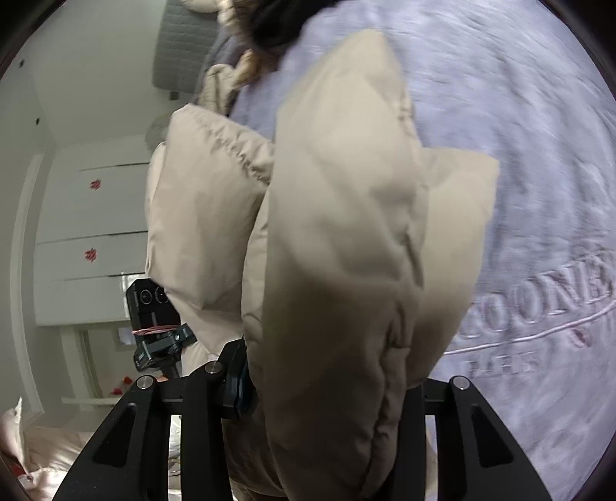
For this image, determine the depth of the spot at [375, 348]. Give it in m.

Somewhere near 0.05 m.

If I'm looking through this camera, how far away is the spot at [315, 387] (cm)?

Its depth is about 5 cm.

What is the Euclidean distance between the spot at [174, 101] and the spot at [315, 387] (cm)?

The distance is about 229 cm.

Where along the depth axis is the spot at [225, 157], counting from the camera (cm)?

Depth: 8 cm.

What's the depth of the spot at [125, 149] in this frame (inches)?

The camera is 58 in from the spot at [125, 149].

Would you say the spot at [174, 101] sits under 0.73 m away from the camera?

no

